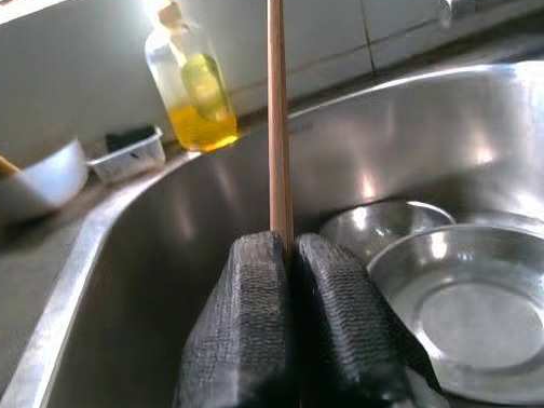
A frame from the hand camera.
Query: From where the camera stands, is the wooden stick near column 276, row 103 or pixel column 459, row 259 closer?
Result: The wooden stick near column 276, row 103
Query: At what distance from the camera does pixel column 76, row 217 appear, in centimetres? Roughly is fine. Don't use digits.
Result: Forty-two centimetres
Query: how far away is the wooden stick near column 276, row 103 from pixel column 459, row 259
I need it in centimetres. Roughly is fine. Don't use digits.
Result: Thirty-two centimetres
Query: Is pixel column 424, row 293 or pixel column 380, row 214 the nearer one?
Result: Pixel column 424, row 293
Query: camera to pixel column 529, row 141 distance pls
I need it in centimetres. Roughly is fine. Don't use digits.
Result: Forty-four centimetres
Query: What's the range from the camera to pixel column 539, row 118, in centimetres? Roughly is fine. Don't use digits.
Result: Forty-two centimetres
